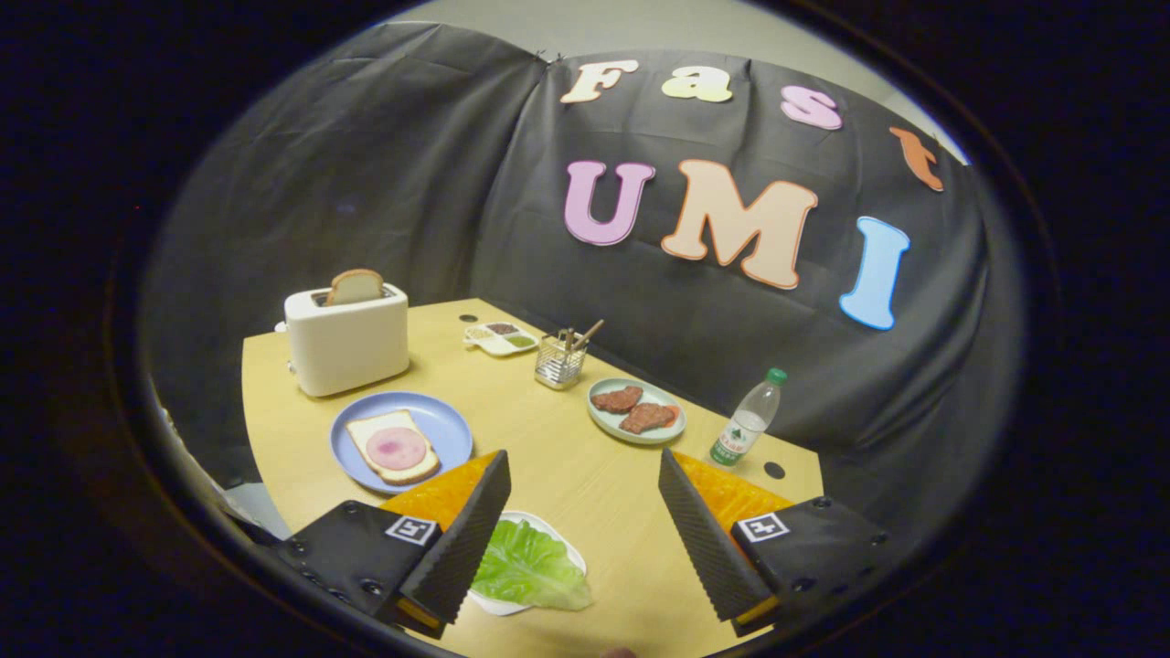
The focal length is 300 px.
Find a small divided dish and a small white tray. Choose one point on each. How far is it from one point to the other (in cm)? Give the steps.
Small divided dish: pixel (499, 338), depth ≈ 73.2 cm
Small white tray: pixel (554, 533), depth ≈ 28.6 cm
Offset across the image ≈ 33.0 cm
Depth offset = 73.2 - 28.6 = 44.6 cm
Straight-line distance = √(offset across the image² + depth offset²) = √(33.0² + 44.6²) = 55.5 cm
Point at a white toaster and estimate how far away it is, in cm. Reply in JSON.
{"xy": [346, 345], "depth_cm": 34.9}
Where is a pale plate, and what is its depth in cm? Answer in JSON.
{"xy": [615, 425], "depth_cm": 52.5}
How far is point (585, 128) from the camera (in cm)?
71.8
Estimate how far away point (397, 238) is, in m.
0.754
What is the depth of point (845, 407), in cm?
51.2
